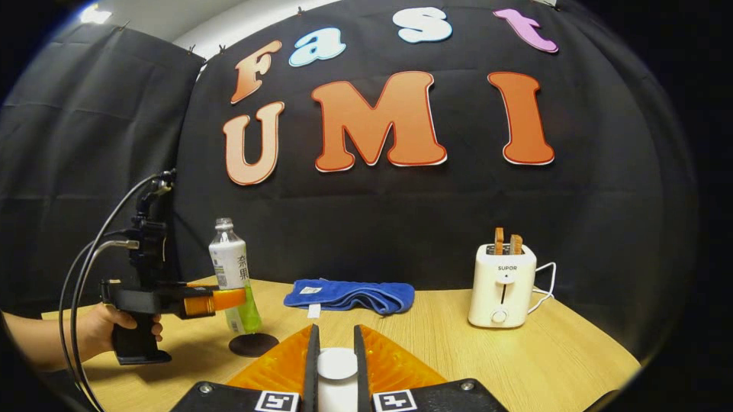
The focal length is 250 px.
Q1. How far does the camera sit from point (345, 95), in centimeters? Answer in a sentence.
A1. From where the picture was taken, point (345, 95) is about 64.5 centimeters away.

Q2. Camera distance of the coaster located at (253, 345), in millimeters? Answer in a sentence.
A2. The camera is separated from the coaster located at (253, 345) by 339 millimeters.

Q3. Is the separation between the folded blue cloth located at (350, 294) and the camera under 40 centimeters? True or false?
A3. False.

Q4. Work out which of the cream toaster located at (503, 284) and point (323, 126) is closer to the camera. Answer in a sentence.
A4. Comparing the cream toaster located at (503, 284) with point (323, 126), the nearer to the camera is the cream toaster located at (503, 284).

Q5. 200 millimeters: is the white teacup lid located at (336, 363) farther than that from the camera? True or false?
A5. False.

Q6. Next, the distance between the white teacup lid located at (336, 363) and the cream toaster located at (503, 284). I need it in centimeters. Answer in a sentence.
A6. Going straight from the white teacup lid located at (336, 363) to the cream toaster located at (503, 284) covers 35.3 centimeters.

